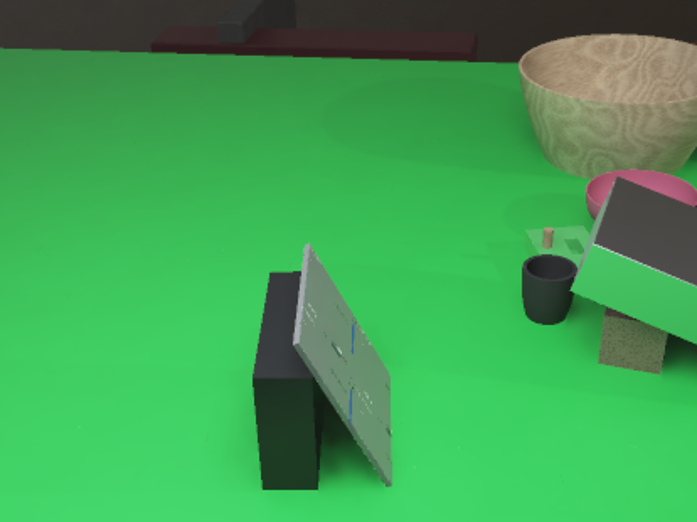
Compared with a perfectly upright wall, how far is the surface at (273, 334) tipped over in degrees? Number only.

90

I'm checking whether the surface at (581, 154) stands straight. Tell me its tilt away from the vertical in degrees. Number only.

21

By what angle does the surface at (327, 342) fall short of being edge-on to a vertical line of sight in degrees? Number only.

26

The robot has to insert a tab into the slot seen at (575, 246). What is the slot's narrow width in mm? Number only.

13

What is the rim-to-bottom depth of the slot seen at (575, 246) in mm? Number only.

12

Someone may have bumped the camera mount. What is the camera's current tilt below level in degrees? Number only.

30

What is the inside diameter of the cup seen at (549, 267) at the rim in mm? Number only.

38

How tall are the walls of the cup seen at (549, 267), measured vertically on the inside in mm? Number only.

37

